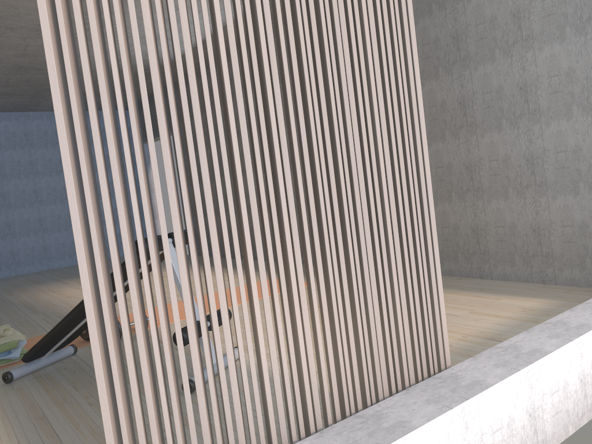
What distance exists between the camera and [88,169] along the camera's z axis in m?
1.05

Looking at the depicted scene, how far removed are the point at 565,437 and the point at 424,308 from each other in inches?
26.7

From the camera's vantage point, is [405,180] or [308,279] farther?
[405,180]

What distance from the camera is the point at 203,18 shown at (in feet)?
3.94

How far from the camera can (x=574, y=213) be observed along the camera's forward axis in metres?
3.40

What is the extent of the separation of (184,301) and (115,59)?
54 centimetres

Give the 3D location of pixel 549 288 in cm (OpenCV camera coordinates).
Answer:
(173, 46, 350)

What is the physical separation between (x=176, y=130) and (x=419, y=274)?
2.94 feet

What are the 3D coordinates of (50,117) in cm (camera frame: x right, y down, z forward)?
(-436, -186, 909)

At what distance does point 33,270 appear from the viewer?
8.89 metres

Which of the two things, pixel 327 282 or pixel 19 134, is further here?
pixel 19 134

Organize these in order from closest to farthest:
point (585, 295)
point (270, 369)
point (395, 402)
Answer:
point (395, 402), point (270, 369), point (585, 295)

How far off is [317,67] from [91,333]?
2.88ft

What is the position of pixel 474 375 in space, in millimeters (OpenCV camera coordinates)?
(550, 473, 1580)

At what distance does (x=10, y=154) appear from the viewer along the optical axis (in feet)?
28.6

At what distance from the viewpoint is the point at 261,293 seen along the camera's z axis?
457cm

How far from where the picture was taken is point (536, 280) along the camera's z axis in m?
3.68

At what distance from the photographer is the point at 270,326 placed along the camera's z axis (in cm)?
129

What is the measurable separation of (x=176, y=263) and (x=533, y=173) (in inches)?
99.4

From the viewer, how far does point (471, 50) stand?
3.84 m

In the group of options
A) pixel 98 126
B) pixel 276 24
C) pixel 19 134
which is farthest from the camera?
pixel 19 134

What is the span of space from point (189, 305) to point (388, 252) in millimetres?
662
